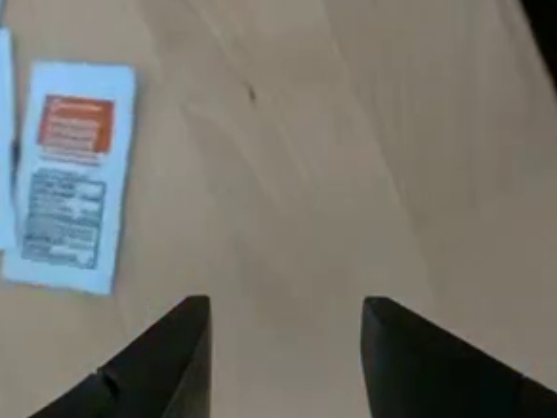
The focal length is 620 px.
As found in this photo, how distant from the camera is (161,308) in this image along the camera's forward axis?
0.155 meters

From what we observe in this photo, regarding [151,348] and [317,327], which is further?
[317,327]

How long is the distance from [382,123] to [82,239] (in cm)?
8.1

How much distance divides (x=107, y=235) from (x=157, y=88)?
40 millimetres

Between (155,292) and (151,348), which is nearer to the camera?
(151,348)

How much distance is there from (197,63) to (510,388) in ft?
0.365

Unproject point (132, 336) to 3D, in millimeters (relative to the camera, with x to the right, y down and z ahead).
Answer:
(-21, 18, 85)

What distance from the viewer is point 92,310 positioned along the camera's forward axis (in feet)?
0.508

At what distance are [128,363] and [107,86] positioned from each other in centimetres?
9.8

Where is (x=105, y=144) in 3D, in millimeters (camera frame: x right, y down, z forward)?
(-45, -17, 156)

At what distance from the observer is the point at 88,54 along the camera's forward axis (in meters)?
0.157

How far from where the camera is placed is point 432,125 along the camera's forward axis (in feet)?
0.513

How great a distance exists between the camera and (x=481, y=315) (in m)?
0.155

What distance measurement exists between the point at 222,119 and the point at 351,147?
33 millimetres

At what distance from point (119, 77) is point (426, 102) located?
0.254 ft

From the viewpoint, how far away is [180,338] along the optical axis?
0.288ft

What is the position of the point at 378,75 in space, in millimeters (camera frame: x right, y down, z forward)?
(24, -33, 157)

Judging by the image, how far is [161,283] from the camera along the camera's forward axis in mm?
155

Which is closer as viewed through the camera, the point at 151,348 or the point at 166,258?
the point at 151,348

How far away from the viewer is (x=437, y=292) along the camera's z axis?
15.5cm

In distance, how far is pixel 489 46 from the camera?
0.157m
